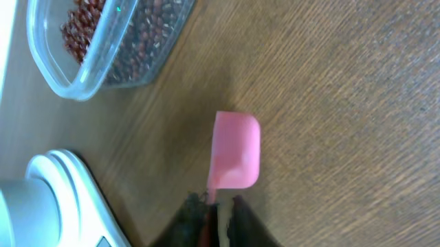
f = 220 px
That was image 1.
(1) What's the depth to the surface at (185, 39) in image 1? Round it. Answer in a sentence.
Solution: The photo places the surface at (185, 39) in image 1 at a depth of 19 cm.
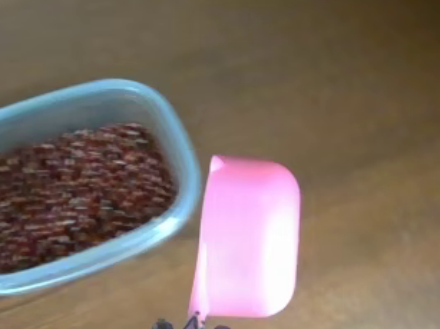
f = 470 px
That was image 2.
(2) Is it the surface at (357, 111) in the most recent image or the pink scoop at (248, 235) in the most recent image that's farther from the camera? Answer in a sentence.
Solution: Between the surface at (357, 111) in the most recent image and the pink scoop at (248, 235) in the most recent image, the greater distance from the camera belongs to the surface at (357, 111) in the most recent image.
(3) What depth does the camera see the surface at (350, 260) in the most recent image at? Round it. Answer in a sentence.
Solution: The surface at (350, 260) in the most recent image lies at roughly 36 cm from the camera.
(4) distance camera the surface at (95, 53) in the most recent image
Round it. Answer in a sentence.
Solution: Along the camera's viewing axis, the surface at (95, 53) in the most recent image is 41 cm out.
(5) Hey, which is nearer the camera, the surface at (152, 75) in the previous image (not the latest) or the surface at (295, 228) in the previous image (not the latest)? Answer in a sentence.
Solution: In the depth comparison of the surface at (152, 75) in the previous image (not the latest) and the surface at (295, 228) in the previous image (not the latest), the closer one is the surface at (295, 228) in the previous image (not the latest).
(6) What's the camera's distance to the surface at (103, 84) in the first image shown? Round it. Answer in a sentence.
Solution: In camera coordinates, the surface at (103, 84) in the first image shown has a depth of 16 cm.
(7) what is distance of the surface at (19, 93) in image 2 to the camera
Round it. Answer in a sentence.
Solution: The estimated depth of the surface at (19, 93) in image 2 from the camera is 39 cm.
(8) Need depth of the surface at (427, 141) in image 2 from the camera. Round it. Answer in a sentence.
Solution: From the lens, the surface at (427, 141) in image 2 is about 41 cm away.
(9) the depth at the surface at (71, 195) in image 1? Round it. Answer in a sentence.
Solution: The surface at (71, 195) in image 1 appears at a camera distance of 26 cm.
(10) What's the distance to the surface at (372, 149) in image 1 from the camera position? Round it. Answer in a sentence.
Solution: Seen from the camera, the surface at (372, 149) in image 1 lies at a depth of 12 cm.
